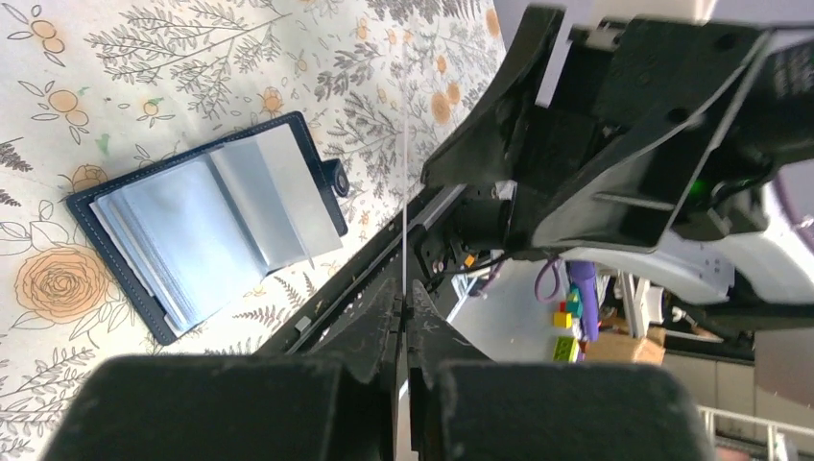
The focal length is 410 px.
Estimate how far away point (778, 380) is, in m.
0.871
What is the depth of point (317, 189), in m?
0.298
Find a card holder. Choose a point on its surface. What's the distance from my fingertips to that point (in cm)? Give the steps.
Where the fingertips would meet: at (402, 287), depth ≈ 14.9 cm
Card holder: at (252, 204), depth ≈ 29.1 cm
Ahead = object depth - fingertip depth = 29.1 - 14.9 = 14.2 cm
Right of the fingertips ≈ -10.8 cm
Down from the fingertips ≈ -4.1 cm
Total distance = √(ahead² + right² + down²) = √(14.2² + (-10.8)² + (-4.1)²) = 18.3 cm
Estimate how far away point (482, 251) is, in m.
0.545
